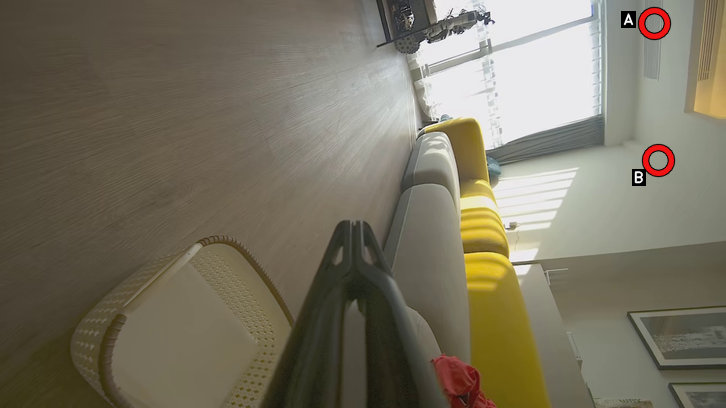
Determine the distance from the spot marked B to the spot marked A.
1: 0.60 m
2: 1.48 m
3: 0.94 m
2
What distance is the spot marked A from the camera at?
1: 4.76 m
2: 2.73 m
2
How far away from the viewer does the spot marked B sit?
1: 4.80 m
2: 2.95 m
2
